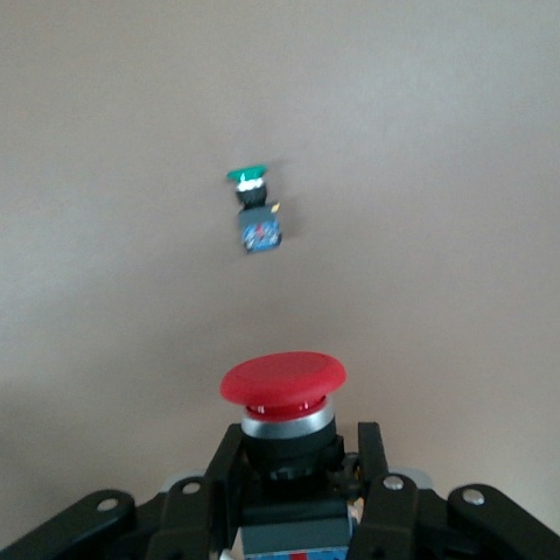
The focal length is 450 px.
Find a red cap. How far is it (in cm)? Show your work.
Position in the image: (285, 385)
Endpoints: (223, 395), (345, 378)
Size in pixels = sqrt((345 - 223)**2 + (395 - 378)**2) = 123 px
Physical size ~ 3.9 cm
Distance = focal length * physical size / size in pixels = 450 * 3.9 / 123 = 14.3 cm
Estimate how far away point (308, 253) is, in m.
0.465
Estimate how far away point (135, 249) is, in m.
0.463
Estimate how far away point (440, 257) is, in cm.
46.5
